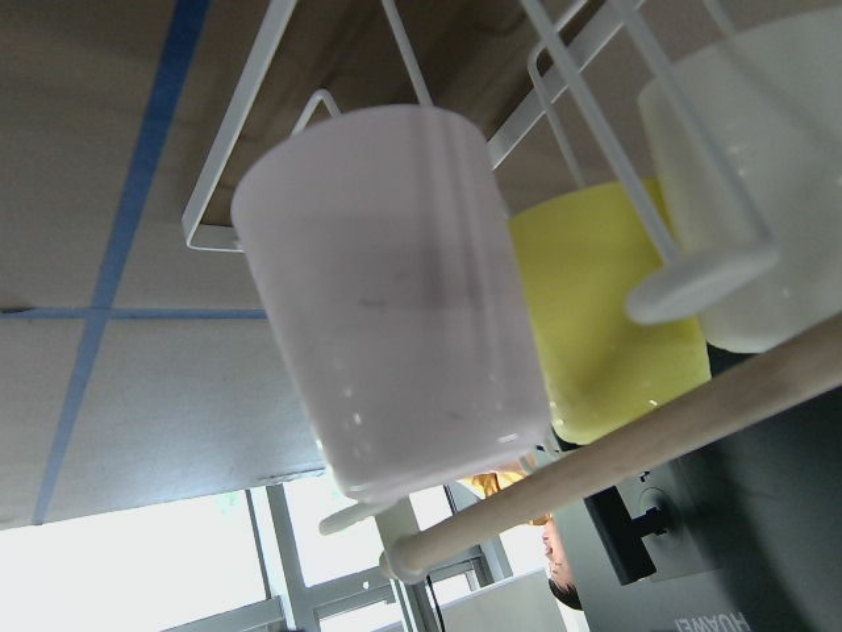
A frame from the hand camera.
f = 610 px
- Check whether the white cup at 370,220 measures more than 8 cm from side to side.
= no
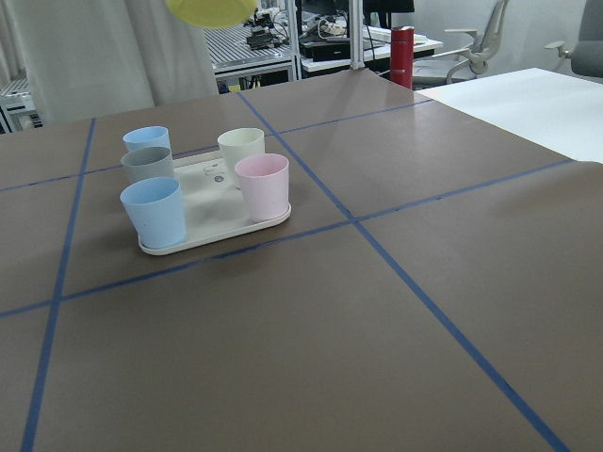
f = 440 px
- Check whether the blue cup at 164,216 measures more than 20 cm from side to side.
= no
